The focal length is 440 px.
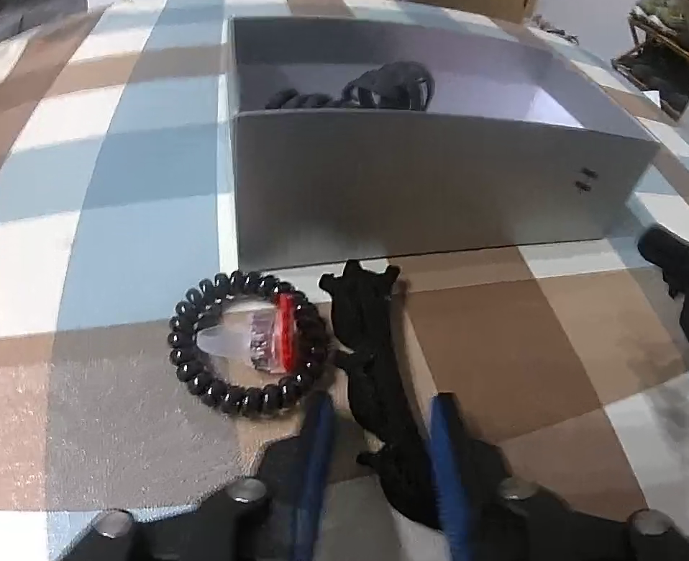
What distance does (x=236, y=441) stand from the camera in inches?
4.74

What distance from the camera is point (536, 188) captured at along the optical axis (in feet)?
0.535

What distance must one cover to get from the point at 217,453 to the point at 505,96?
0.240 metres

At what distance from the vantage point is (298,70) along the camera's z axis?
0.196 metres

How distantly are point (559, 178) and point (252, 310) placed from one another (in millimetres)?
129

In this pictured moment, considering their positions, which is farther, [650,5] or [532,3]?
[532,3]

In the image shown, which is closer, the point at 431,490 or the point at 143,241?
the point at 431,490

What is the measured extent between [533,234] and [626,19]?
200.9 centimetres

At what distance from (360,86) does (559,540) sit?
0.560 ft

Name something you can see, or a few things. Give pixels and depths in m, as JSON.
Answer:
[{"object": "checked bench", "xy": [20, 237], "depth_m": 0.157}]

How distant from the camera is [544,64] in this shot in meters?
0.221

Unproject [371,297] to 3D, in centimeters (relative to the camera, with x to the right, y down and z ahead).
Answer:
(0.9, 0.6, 15.0)

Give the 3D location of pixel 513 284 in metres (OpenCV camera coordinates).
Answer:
(0.070, 0.001, 0.176)

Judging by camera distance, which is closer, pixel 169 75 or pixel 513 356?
pixel 513 356

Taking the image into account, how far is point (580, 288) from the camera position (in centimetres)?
18.0

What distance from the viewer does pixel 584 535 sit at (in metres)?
0.061

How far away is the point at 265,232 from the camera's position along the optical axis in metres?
0.144

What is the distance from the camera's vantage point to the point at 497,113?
246 mm
